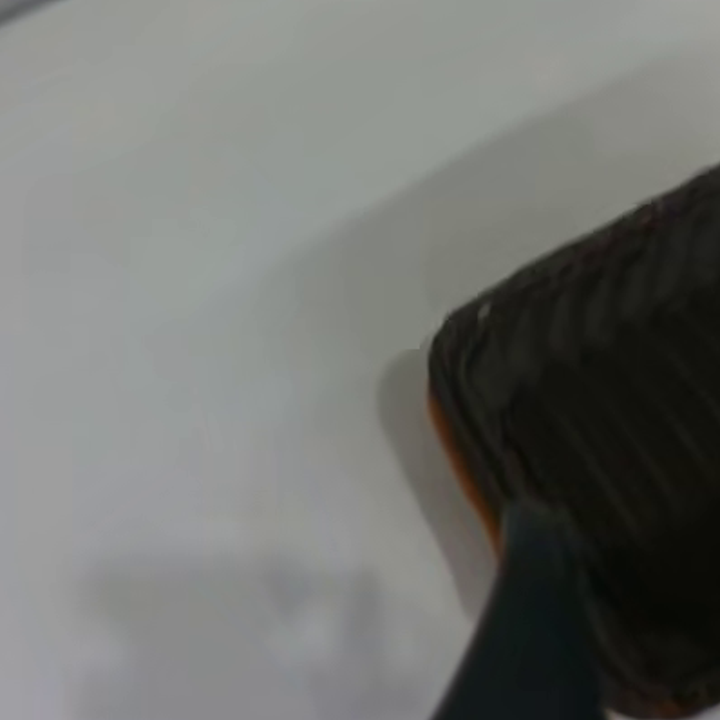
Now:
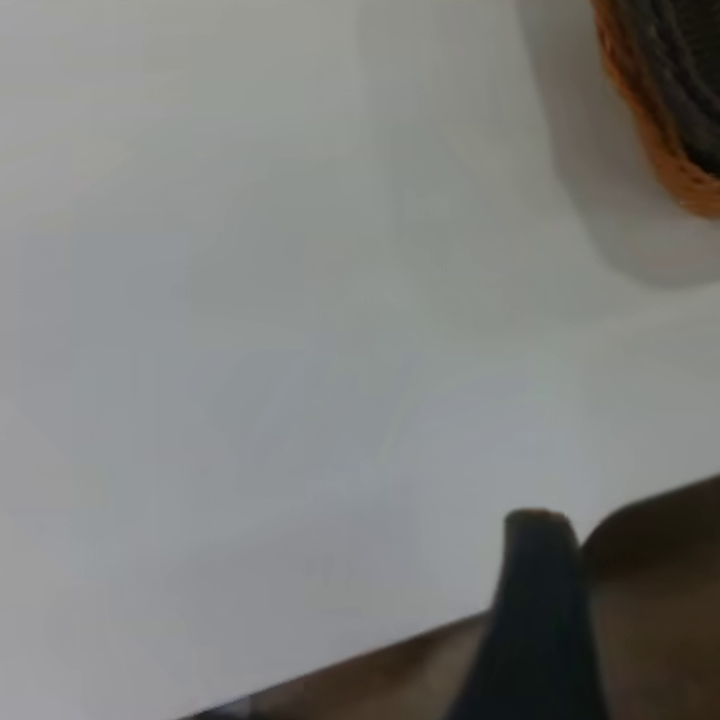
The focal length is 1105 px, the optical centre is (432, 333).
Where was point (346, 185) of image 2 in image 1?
[266, 681]
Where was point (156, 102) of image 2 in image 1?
[52, 643]
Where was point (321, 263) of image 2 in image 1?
out of view
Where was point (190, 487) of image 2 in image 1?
out of view
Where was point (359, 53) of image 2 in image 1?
[247, 534]
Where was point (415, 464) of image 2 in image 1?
out of view
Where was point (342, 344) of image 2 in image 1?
out of view
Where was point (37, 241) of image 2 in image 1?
out of view
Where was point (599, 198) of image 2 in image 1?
hidden
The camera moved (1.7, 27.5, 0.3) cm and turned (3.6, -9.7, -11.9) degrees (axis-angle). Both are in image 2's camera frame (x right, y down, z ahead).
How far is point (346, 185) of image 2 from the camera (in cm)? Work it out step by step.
In image 1: (266, 681)
Lens distortion: small
Without the rotation = (266, 681) rotated by (-3.6, 9.7, 11.9) degrees = (376, 729)
Shift in y = 729 − 185 = 544 px
Pixels from centre = 729 − 333 = 396 px
Depth = (focal length × move down − pixels from centre × move ahead) ÷ shift = (1105 × 27.5 − 396 × 0.3) ÷ 544 = (30387.5 − 118.8) ÷ 544 = 30268.7 ÷ 544 = 55.6 cm
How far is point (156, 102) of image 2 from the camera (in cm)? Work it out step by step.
In image 1: (52, 643)
Lens distortion: small
Without the rotation = (52, 643) rotated by (-3.6, 9.7, 11.9) degrees = (186, 638)
Shift in y = 638 − 102 = 536 px
Pixels from centre = 638 − 333 = 305 px
Depth = (focal length × move down − pixels from centre × move ahead) ÷ shift = (1105 × 27.5 − 305 × 0.3) ÷ 536 = (30387.5 − 91.5) ÷ 536 = 30296 ÷ 536 = 56.5 cm
